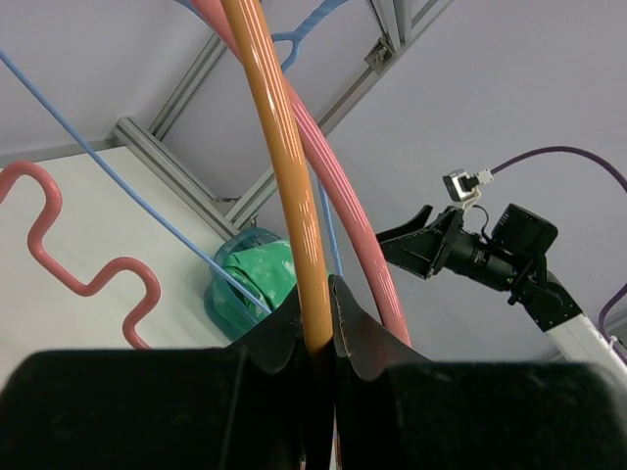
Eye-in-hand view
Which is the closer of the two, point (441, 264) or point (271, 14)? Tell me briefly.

Point (441, 264) is closer.

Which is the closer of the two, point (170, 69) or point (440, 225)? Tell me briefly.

Point (440, 225) is closer.

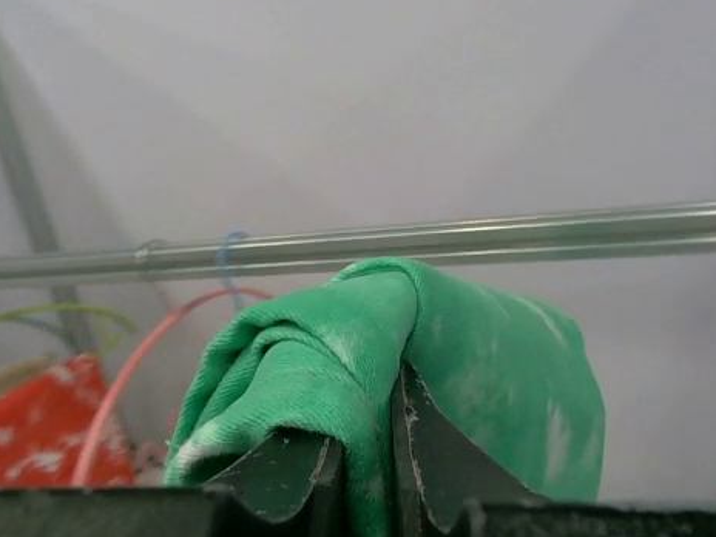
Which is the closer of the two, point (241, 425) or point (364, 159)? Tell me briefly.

Point (241, 425) is closer.

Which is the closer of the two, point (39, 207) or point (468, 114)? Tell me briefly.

Point (468, 114) is closer.

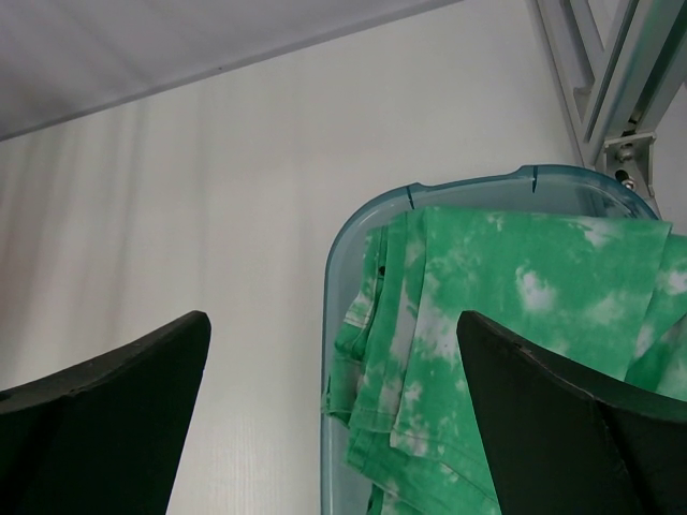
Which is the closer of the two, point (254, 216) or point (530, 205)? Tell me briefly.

Point (530, 205) is closer.

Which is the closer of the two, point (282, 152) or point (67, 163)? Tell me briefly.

Point (282, 152) is closer.

